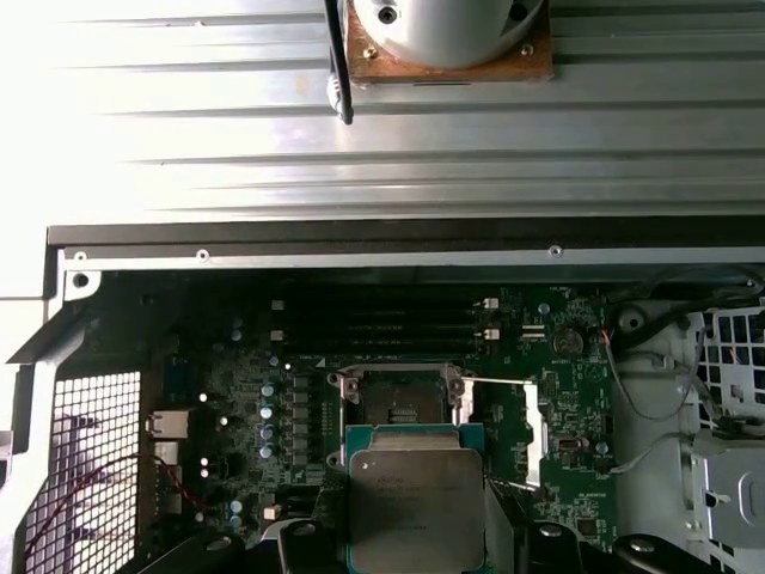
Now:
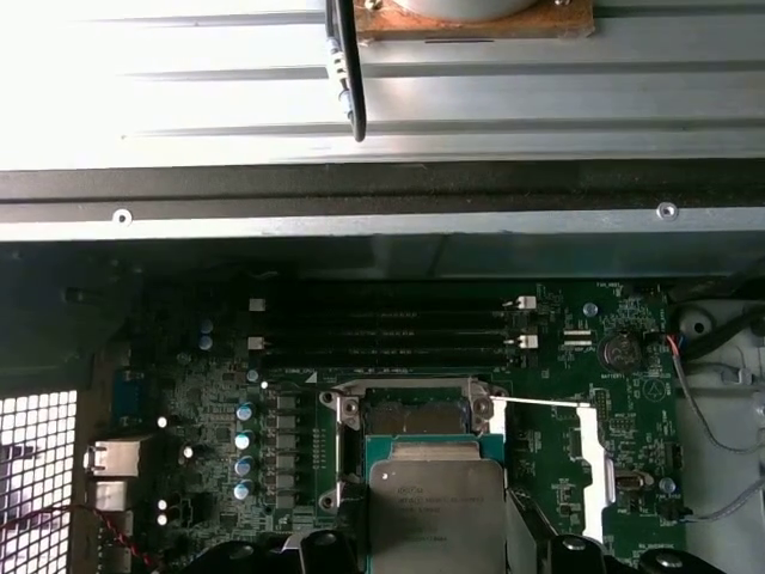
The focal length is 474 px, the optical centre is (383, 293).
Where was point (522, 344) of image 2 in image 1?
[487, 337]
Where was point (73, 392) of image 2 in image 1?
[137, 373]
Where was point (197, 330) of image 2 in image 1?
[229, 325]
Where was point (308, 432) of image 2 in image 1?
[318, 405]
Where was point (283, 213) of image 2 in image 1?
[309, 253]
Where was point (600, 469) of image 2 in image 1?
[538, 430]
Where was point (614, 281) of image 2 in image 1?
[564, 286]
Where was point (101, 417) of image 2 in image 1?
[156, 393]
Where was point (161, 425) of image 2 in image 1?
[202, 399]
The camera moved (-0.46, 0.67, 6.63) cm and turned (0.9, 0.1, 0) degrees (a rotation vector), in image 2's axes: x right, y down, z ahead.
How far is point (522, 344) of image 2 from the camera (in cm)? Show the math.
In image 1: (487, 337)
Lens distortion: small
Without the rotation = (487, 337) rotated by (-0.9, -0.1, 0) degrees = (486, 345)
Disparity in x = 486 - 522 = -36 px
Pixels from centre = 486 - 383 = 103 px
Depth = (focal length * move right - pixels from centre * move ahead) / disparity = (474 * (-0.46) - 103 * 6.63) / (-36) = (-218.04 - 682.89) / (-36) = -900.93 / (-36) = 25.0 cm
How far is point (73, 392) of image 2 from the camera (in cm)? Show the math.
In image 1: (137, 373)
Lens distortion: small
Without the rotation = (137, 373) rotated by (-0.9, -0.1, 0) degrees = (135, 381)
Disparity in x = 135 - 73 = 62 px
Pixels from centre = 135 - 383 = -248 px
Depth = (focal length * move right - pixels from centre * move ahead) / disparity = (474 * (-0.46) - (-248) * 6.63) / 62 = (-218.04 - (-1644.24)) / 62 = 1426.2 / 62 = 23.0 cm
